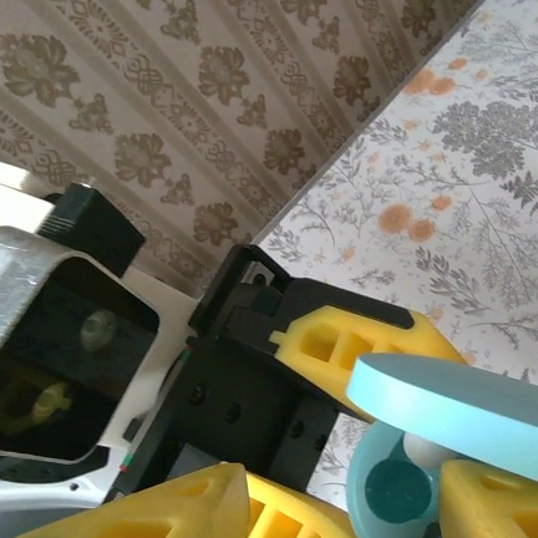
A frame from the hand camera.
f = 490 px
So how far away from us is the lid in this picture?
[A] 6.6 cm
[B] 4.7 cm
[C] 9.3 cm

A

Operator check: the lid left or right of TCP?
[A] right
[B] left

A

